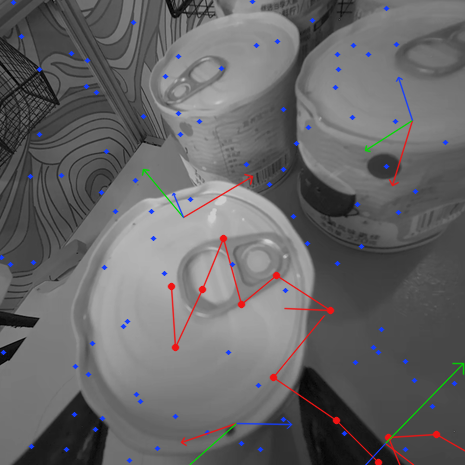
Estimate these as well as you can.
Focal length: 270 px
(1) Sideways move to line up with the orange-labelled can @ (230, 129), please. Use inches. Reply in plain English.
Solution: 0.6 in to the right.
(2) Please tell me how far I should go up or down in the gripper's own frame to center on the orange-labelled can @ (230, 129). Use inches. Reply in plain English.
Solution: Just 2.8 in up.
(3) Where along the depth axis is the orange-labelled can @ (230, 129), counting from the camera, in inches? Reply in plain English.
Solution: Depth: 4.9 in.
